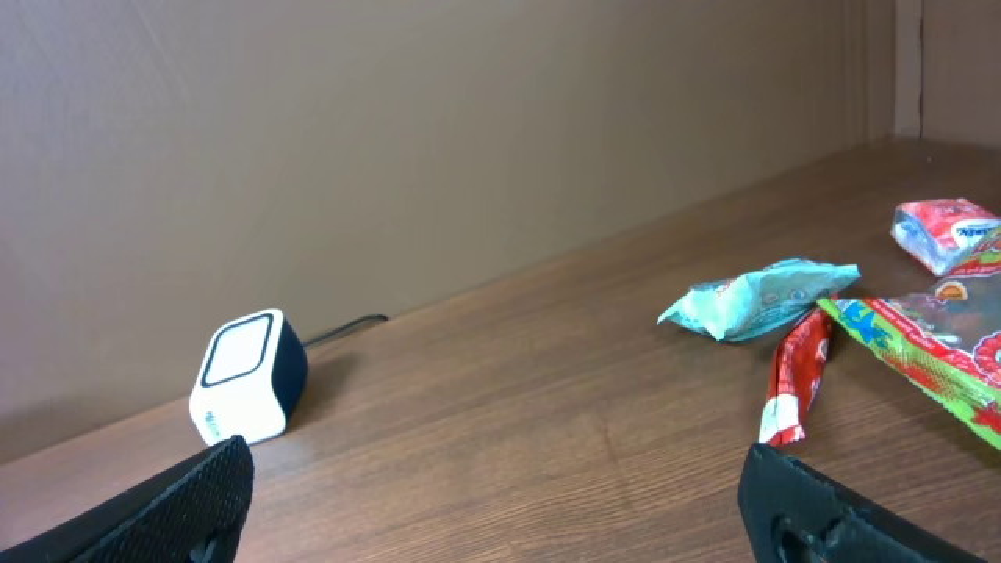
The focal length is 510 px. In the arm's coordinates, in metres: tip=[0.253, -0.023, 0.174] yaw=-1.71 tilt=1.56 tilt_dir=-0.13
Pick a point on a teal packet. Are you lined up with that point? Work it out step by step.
Teal packet: at (739, 307)
Spot straight below the gripper: below the image
Gap right in the image ≈ 0.128 m
Gap up in the image ≈ 0.245 m
Image right, in the arm's axes = (cos(yaw), sin(yaw)) = (cos(-1.71), sin(-1.71)) = (-0.139, -0.990)
Image up, in the arm's axes = (-sin(yaw), cos(yaw)) = (0.990, -0.139)
Move = gap right * image right + gap up * image up = 0.128 * (-0.139, -0.990) + 0.245 * (0.990, -0.139) = (0.225, -0.161) m
Target = tip + move = (0.253, -0.023) + (0.225, -0.161) = (0.478, -0.184) m
Length of the move = sqrt(0.225^2 + (-0.161)^2) = 0.277 m
Lined up (within 0.02 m)? 0.277 >= 0.02, so no
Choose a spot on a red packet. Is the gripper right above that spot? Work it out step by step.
Red packet: at (801, 354)
Spot straight below the gripper: below the image
Gap right in the image ≈ 0.152 m
Gap up in the image ≈ 0.212 m
Image right, in the arm's axes = (cos(yaw), sin(yaw)) = (cos(-1.71), sin(-1.71)) = (-0.139, -0.990)
Image up, in the arm's axes = (-sin(yaw), cos(yaw)) = (0.990, -0.139)
Move = gap right * image right + gap up * image up = 0.152 * (-0.139, -0.990) + 0.212 * (0.990, -0.139) = (0.189, -0.180) m
Target = tip + move = (0.253, -0.023) + (0.189, -0.180) = (0.442, -0.203) m
Length of the move = sqrt(0.189^2 + (-0.180)^2) = 0.261 m
Lined up (within 0.02 m)? 0.261 >= 0.02, so no
